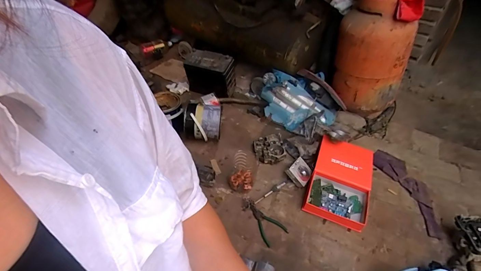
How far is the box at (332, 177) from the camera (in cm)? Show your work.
Edge pixels: (355, 144), (332, 221)
Physical size ≈ 30.0 cm
Size in the image = √((355 - 332)² + (221 - 144)²) = 80 px
Focal length ≈ 270 px
Depth = focal length · physical size / size in the image = 270 · 30.0 / 80 = 101.2 cm
